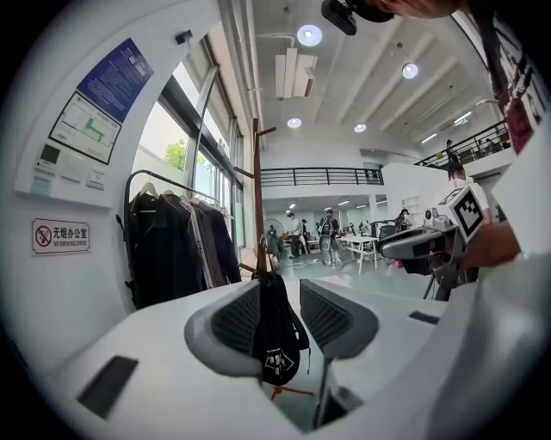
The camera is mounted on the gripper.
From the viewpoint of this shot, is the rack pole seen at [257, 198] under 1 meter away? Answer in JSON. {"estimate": true}
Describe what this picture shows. A fisheye view of a bright, high-ceilinged indoor workspace, with a black bag hanging from a wooden coat stand, a rack of dark clothes by tall windows, and people and tables in the background.
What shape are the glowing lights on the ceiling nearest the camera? Round
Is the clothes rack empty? No, clothes hang on it.
